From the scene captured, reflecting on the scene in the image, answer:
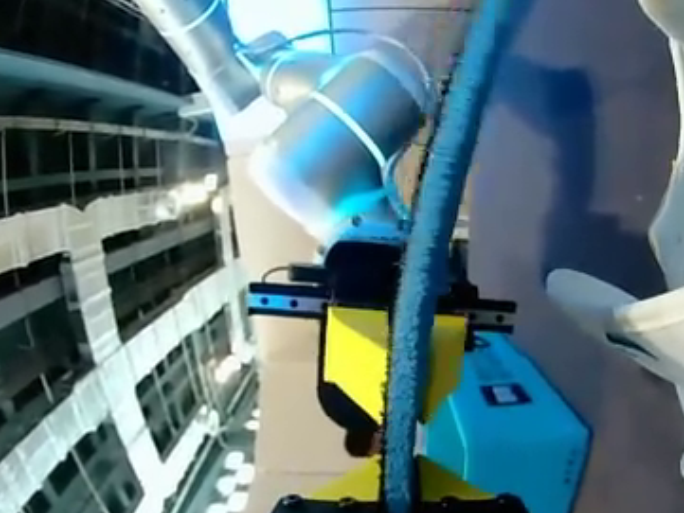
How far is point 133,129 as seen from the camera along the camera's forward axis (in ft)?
18.24

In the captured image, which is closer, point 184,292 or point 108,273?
point 108,273

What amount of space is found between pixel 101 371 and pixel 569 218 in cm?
544.6

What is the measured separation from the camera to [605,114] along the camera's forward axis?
1.015 ft

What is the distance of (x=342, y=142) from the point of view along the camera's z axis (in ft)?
1.09

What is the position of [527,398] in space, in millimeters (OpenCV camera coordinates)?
(220, 168, 419)

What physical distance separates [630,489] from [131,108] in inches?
270.92

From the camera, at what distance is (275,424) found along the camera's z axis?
250.5cm

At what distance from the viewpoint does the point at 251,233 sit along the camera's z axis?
2.50 meters

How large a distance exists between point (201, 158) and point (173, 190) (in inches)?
39.55

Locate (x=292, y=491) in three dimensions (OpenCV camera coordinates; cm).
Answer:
(-34.6, 141.6, 214.6)

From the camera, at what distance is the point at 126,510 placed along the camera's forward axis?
428.6cm

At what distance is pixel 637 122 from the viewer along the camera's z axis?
0.26 metres

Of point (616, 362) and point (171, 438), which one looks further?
point (171, 438)

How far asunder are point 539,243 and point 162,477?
6.42m

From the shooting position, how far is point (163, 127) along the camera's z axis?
20.317ft
